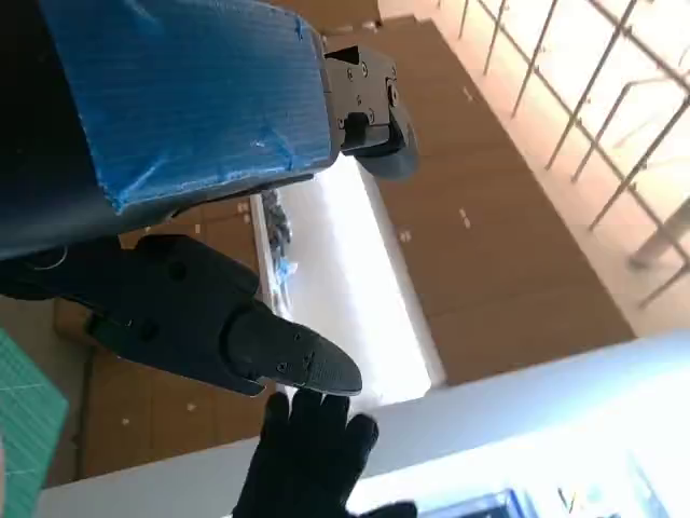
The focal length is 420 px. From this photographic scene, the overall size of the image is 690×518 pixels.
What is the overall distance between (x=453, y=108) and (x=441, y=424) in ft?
7.136

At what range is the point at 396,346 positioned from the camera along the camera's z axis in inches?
82.95

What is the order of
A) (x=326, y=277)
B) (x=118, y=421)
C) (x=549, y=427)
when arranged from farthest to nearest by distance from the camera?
1. (x=326, y=277)
2. (x=118, y=421)
3. (x=549, y=427)

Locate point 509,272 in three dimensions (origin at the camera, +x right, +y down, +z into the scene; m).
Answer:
(0.791, 0.051, 2.014)

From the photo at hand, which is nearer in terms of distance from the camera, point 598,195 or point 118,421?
point 118,421

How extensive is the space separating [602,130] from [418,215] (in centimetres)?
160.1

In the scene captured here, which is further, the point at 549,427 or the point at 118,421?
the point at 118,421

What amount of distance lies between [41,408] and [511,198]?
2220 mm

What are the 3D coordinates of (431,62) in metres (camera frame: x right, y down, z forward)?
(0.606, -1.372, 2.892)

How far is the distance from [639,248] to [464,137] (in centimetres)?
124.1

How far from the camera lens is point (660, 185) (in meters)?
2.626

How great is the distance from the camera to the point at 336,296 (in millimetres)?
2291

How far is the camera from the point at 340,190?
105.20 inches

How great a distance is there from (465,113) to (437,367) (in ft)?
5.276

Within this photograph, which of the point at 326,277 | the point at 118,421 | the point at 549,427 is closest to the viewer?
the point at 549,427

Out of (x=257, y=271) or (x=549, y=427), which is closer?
(x=549, y=427)

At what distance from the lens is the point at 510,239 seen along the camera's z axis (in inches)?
83.19

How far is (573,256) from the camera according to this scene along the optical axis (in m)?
2.038

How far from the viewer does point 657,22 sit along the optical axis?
2.638 m

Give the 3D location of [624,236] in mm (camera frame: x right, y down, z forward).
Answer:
(1729, -153, 2576)

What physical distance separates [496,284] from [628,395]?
1021 millimetres

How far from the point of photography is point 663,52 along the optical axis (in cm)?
260.3

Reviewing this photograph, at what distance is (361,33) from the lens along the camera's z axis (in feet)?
10.242
